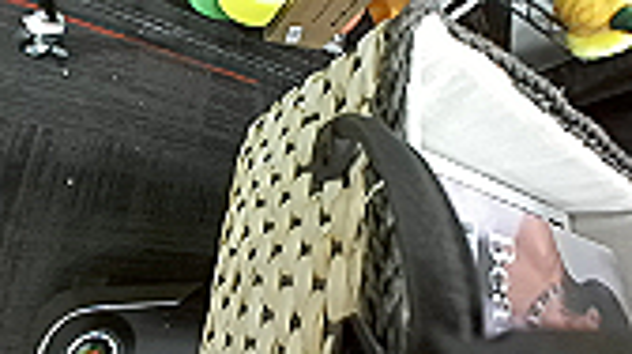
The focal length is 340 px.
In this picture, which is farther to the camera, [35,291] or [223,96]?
[223,96]

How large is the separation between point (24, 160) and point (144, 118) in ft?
0.769

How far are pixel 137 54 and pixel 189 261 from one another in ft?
1.624

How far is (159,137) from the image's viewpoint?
77.2cm

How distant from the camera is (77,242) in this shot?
65.3 centimetres

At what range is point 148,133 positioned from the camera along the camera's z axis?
761mm

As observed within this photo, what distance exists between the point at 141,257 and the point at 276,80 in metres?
0.564

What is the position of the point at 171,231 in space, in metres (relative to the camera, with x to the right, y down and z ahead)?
(-0.311, 0.100, 0.747)

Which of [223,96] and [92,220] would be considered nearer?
[92,220]

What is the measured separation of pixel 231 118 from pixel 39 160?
1.348ft

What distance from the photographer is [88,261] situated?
2.155 feet

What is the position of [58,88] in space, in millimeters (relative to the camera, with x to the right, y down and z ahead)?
(-518, -201, 685)

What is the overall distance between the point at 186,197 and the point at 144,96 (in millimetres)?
253

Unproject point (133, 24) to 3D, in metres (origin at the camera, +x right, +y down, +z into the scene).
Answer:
(-0.419, -0.382, 0.790)

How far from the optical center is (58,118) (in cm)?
67.5

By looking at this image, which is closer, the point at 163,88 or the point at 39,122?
the point at 39,122

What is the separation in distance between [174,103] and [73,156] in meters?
0.243

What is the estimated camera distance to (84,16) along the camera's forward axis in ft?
2.419

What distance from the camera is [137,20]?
2.615 ft

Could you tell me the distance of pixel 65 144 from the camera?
26.52 inches

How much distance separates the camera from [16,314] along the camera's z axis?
1.930 ft
